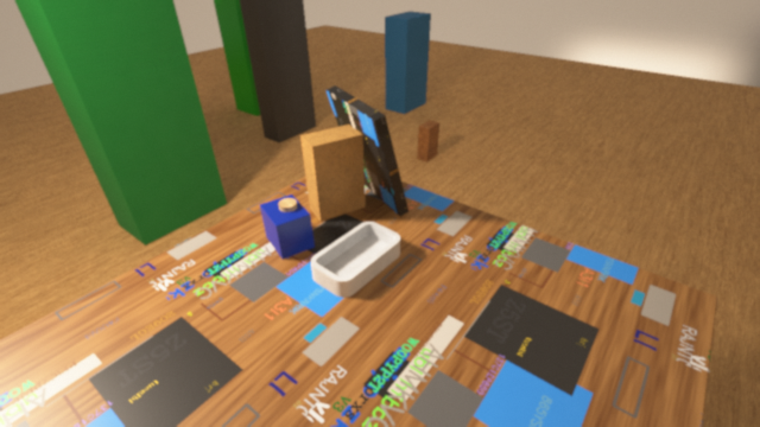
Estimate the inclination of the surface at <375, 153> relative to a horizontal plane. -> about 76°
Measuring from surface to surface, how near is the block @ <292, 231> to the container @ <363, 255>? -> about 4.1 centimetres
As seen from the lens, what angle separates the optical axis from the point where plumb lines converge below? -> about 56°
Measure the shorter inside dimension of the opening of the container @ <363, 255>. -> about 5.5 centimetres
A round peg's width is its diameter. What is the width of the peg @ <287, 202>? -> about 2.5 centimetres
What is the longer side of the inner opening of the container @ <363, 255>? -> about 11.0 centimetres
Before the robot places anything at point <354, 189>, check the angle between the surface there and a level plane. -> about 90°
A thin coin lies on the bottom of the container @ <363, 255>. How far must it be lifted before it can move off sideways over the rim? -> about 2.2 centimetres
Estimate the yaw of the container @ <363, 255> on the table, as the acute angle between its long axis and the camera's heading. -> about 40°
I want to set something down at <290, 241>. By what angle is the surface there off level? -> about 90°
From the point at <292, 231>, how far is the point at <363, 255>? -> about 10.4 centimetres
